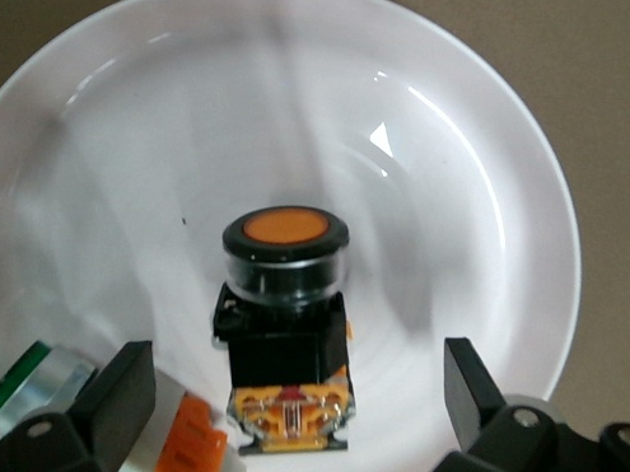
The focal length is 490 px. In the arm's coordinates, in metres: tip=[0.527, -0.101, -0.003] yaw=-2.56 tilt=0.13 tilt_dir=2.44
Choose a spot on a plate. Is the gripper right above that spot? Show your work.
Plate: pixel (205, 102)
Going straight down, the gripper lands at: (298, 347)
Error right in the image: about -0.025 m
Error up in the image: about 0.082 m
Image right, in the arm's axes = (cos(yaw), sin(yaw)) = (cos(-2.56), sin(-2.56)) = (-0.836, -0.549)
Image up, in the arm's axes = (-sin(yaw), cos(yaw)) = (0.549, -0.836)
Move = error right * image right + error up * image up = -0.025 * (-0.836, -0.549) + 0.082 * (0.549, -0.836) = (0.066, -0.055) m
New position = tip + move = (0.527, -0.101) + (0.066, -0.055) = (0.593, -0.156) m
Length of the move = sqrt(0.066^2 + (-0.055)^2) = 0.086 m
Lined up (within 0.02 m)? 0.086 >= 0.02, so no
